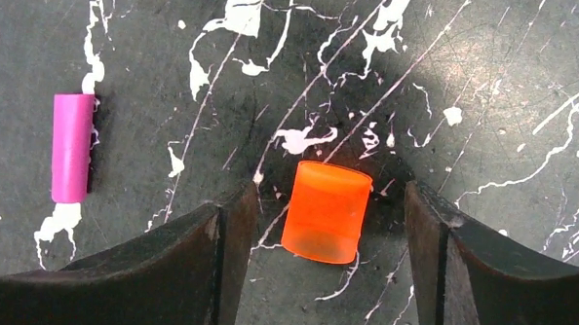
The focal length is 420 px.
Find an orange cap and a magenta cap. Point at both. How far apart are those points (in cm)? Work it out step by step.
Orange cap: at (330, 188), depth ≈ 14.1 cm
Magenta cap: at (72, 104), depth ≈ 14.5 cm
Gap in the image plane ≈ 9.4 cm
Depth gap = 14.5 − 14.1 = 0.4 cm
Total distance = √(gap in the image plane² + depth gap²) = √(9.4² + 0.4²) = 9.4 cm
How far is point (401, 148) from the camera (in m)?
0.15
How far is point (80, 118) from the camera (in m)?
0.15
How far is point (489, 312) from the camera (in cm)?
6.1
